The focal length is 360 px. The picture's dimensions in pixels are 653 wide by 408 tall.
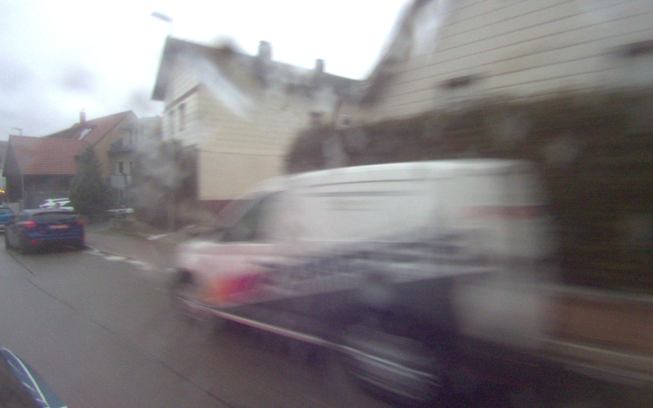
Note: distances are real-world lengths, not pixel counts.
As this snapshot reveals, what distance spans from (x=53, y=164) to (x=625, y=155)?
4322cm

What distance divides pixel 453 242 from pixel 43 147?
1757 inches

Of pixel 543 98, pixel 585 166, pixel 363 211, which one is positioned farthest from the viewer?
pixel 543 98

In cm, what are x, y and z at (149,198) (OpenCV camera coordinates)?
(-711, -24, 1421)

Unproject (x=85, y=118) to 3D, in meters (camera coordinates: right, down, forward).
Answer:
(-30.54, -10.56, 44.54)

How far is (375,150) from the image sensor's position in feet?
23.0

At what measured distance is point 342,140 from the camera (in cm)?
780

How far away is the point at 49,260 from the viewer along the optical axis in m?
10.7

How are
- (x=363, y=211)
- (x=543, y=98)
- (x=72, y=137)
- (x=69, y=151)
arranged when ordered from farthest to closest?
(x=72, y=137) → (x=69, y=151) → (x=543, y=98) → (x=363, y=211)

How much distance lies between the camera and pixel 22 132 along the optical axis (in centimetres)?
3148

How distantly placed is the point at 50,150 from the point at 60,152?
84cm

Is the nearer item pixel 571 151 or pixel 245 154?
pixel 571 151

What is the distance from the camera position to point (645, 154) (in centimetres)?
429

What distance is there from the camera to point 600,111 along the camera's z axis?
462cm

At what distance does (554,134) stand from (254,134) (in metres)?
13.4

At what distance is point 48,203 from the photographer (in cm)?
3051

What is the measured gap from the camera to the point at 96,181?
22682 millimetres

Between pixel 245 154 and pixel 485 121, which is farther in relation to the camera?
pixel 245 154

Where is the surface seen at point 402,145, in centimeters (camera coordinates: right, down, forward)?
(140, -105, 663)

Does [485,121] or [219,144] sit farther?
[219,144]

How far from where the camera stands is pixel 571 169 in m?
4.69

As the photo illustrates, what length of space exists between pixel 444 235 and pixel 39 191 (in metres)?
41.8

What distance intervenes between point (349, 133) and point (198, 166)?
367 inches
